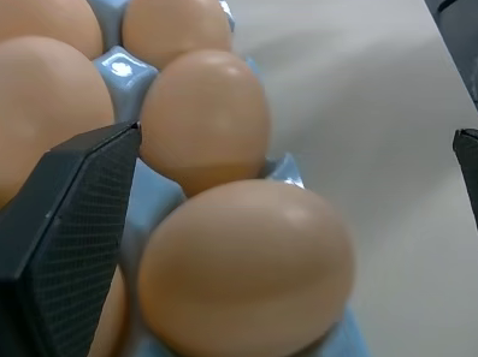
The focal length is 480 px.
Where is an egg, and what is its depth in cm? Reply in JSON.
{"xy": [247, 271], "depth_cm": 9.5}
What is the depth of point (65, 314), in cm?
6.6
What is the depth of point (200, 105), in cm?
13.5
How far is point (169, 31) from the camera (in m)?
0.171
